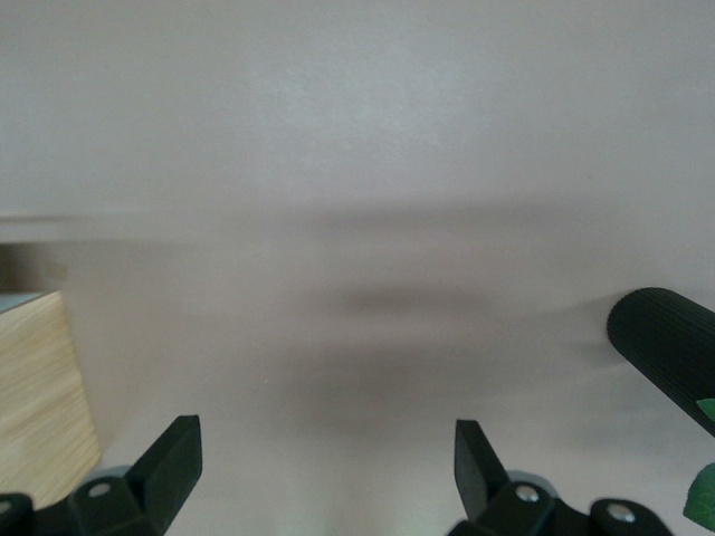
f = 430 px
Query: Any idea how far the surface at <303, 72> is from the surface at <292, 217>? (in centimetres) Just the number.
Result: 16.1
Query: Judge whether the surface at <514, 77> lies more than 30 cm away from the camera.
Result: yes
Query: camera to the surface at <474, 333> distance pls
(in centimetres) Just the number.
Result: 54.3
